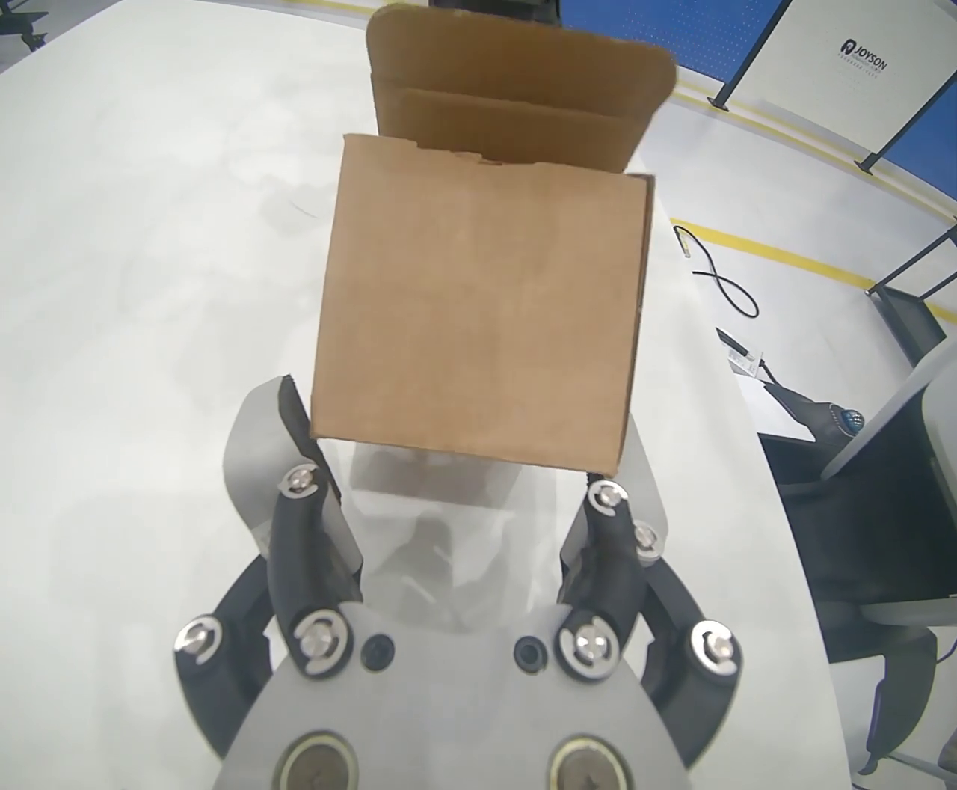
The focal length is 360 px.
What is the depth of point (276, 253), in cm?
20.4
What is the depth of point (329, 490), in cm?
8.5
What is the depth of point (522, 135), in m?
0.092
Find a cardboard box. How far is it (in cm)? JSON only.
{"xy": [490, 242], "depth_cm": 9.2}
